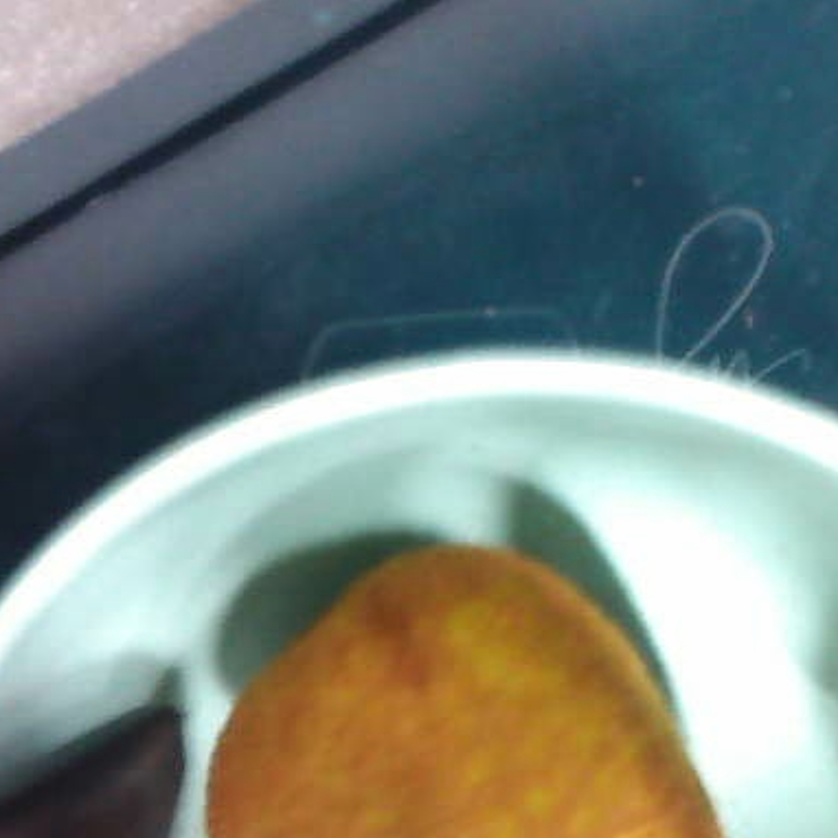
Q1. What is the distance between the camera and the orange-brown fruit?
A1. About 10.6 cm.

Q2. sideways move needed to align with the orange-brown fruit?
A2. My estimate is 0.7 cm to the left.

